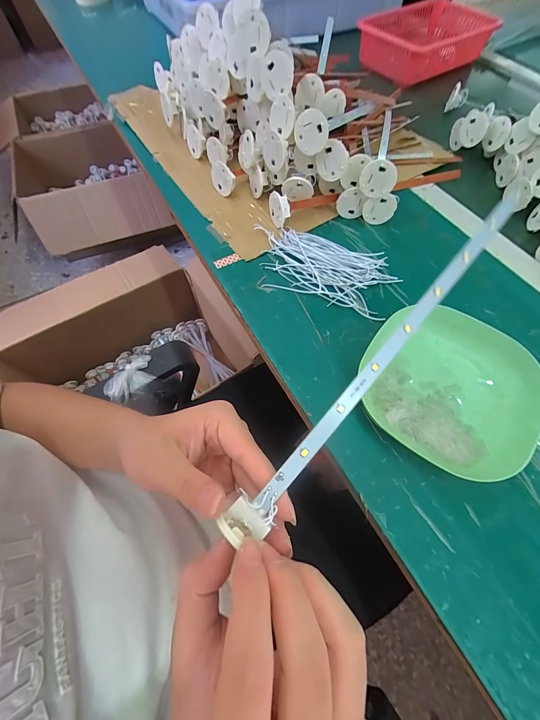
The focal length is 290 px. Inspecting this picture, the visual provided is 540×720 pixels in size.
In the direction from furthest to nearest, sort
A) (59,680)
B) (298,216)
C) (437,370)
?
(298,216) > (437,370) > (59,680)

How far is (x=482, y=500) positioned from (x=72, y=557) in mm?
323

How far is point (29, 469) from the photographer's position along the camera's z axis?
21.6 cm

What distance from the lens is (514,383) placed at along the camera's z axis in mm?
261

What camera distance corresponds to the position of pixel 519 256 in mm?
361

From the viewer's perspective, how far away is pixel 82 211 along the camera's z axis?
124.1 cm

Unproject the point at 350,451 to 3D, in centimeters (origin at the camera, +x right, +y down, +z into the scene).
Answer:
(6.8, 7.8, 24.7)

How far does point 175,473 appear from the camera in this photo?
0.169m

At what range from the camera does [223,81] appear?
38.9 cm

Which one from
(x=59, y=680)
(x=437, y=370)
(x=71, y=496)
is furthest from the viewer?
(x=437, y=370)

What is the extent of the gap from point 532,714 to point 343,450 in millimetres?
186

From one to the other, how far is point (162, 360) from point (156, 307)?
2.134 feet

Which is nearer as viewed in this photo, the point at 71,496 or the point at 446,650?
the point at 71,496

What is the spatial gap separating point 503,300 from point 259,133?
0.374m

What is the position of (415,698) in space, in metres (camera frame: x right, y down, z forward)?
(0.361, 0.841, 0.721)

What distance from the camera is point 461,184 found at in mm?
440

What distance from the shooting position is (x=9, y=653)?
0.153 metres

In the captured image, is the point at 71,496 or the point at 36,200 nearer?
the point at 71,496

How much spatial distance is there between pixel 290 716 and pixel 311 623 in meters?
0.027

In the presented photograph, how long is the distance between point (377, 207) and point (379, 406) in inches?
9.88

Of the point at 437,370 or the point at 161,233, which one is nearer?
the point at 437,370

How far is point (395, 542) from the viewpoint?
22.0cm

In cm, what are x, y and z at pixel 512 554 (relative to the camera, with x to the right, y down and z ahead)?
(18.1, 14.5, 21.6)
